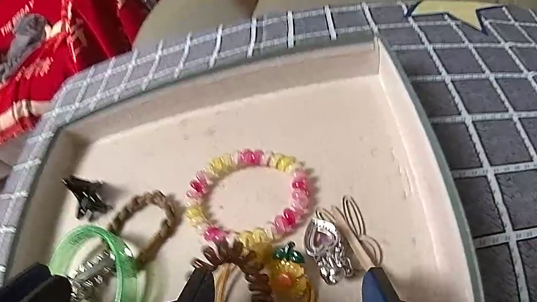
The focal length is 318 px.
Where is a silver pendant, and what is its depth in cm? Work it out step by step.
Location: (327, 250)
Opposite edges: (311, 221), (344, 277)
Span in pixels = sqrt((344 - 311)^2 + (277 - 221)^2) = 65 px
True span: about 3.3 cm
Distance from the camera = focal length * true span / span in pixels = 318 * 3.3 / 65 = 16.1 cm
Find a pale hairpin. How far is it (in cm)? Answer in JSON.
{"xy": [358, 224], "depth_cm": 15.9}
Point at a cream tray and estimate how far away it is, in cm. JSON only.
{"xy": [398, 90], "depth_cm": 17.2}
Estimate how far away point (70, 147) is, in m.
0.248
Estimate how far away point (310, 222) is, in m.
0.159
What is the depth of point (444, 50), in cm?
21.9
